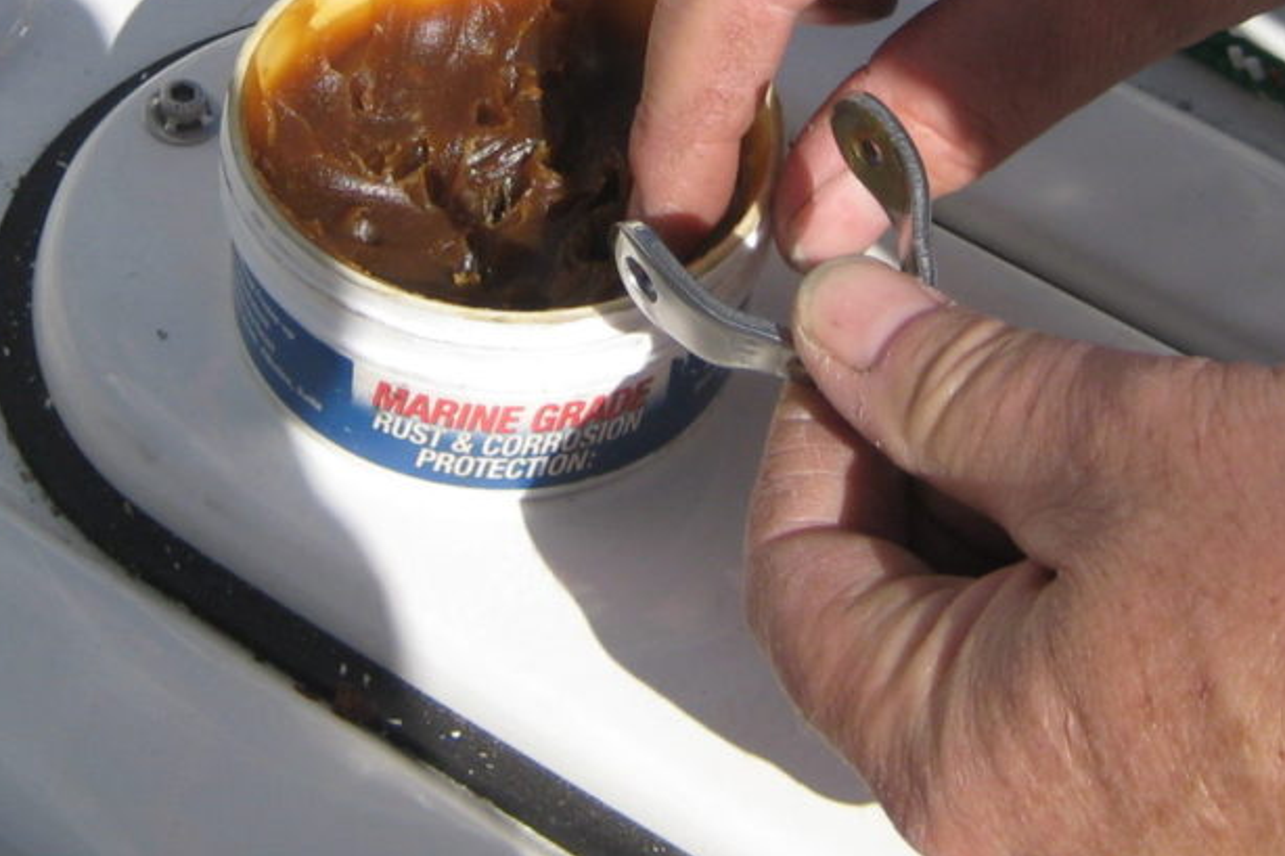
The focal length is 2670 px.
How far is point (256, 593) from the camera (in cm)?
44.9
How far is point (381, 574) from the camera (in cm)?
44.3
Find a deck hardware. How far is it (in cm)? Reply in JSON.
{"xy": [754, 331], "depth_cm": 40.8}
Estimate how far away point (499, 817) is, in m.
0.431
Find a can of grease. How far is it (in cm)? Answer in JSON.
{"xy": [461, 208], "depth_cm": 45.1}
